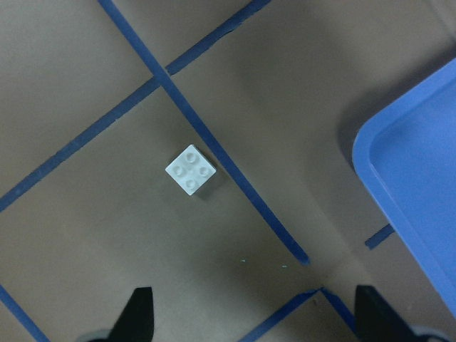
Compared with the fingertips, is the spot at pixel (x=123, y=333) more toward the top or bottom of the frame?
The spot at pixel (x=123, y=333) is closer to the bottom edge than the fingertips.
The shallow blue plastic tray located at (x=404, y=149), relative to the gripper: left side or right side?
I'm going with right.
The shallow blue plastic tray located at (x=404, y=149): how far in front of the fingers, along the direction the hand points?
About 15.4 cm along the axis.
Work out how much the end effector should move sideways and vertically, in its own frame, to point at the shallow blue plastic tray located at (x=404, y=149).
It's 14.7 cm to the right and 6.2 cm up.
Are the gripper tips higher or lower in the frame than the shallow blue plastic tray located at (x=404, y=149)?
The gripper tips are lower in the frame.
